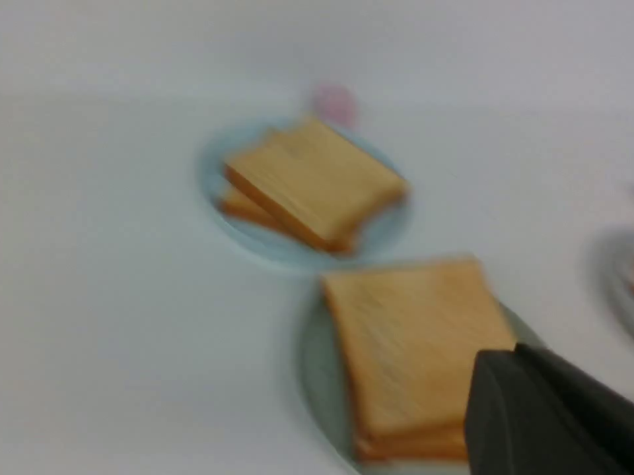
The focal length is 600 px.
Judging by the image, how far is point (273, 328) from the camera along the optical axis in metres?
0.422

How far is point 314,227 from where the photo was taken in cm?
45.5

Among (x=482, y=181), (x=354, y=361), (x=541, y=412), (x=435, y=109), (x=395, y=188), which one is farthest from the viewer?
(x=435, y=109)

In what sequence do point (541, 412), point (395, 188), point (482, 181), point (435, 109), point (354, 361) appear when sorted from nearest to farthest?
point (541, 412), point (354, 361), point (395, 188), point (482, 181), point (435, 109)

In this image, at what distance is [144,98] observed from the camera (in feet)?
1.957

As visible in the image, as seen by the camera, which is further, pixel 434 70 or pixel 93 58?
pixel 434 70

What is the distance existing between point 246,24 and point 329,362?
33.9 centimetres

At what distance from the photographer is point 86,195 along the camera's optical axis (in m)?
0.484

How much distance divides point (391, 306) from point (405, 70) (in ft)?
1.093

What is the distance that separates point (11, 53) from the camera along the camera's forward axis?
53.5 cm

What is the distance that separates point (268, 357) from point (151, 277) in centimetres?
10.8

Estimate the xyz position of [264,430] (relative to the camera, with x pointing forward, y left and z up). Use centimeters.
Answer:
(36.4, 3.2, -11.9)

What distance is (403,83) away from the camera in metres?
0.653

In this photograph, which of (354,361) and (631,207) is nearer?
(354,361)

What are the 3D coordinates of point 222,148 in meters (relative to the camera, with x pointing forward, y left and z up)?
(0.550, 0.087, 0.083)

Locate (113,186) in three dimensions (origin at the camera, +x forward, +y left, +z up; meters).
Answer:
(0.498, 0.172, 0.044)

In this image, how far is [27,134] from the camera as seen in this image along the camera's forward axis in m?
0.523

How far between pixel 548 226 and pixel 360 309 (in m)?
0.258

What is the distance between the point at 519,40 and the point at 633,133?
20.0 centimetres

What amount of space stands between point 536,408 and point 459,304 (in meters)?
0.315

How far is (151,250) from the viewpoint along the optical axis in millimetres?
454

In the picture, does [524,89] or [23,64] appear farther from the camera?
[524,89]

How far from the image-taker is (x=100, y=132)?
54.6cm
